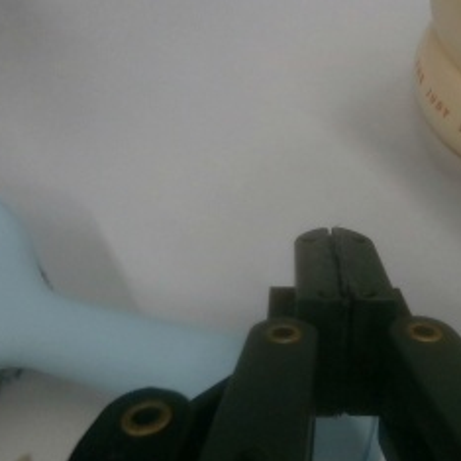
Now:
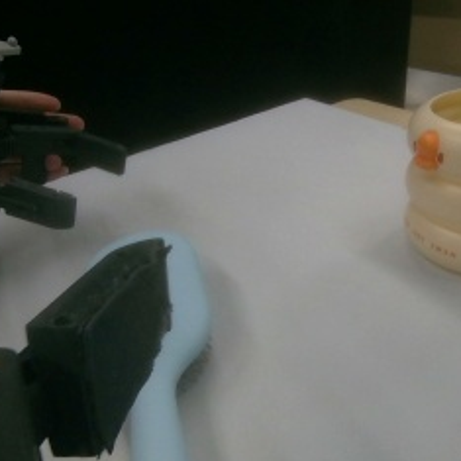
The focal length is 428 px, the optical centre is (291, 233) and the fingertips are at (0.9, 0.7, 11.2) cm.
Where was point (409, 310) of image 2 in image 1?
[410, 242]
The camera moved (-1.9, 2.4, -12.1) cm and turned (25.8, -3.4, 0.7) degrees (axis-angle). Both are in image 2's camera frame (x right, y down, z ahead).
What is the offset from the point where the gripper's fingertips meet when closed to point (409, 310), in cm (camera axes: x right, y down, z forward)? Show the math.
Match in image 1: (410, 242)
Lens distortion: small
Corrected for the turn = (410, 242) rotated by (-25.8, 3.4, -0.7) degrees = (456, 452)
Shift in y = 452 - 310 = 142 px
Pixels from centre = 452 - 233 = 219 px
Depth = (focal length · move down - pixels from centre · move ahead) / shift = (428 · 2.4 - 219 · (-12.1)) / 142 = (1027.2 - (-2649.9)) / 142 = 3677.1 / 142 = 25.9 cm
Right of the camera = (x - centre x) · depth / focal length = (409 - 291) · 25.9 / 428 = 7.1 cm
Down from the camera = (y - centre y) · depth / focal length = (310 - 233) · 25.9 / 428 = 4.7 cm
Offset = (right, down, depth) - fingertips = (7.1, 4.7, 25.9) - (0.9, 0.7, 11.2) = (6.2, 4.0, 14.7) cm
Between the fingers? no
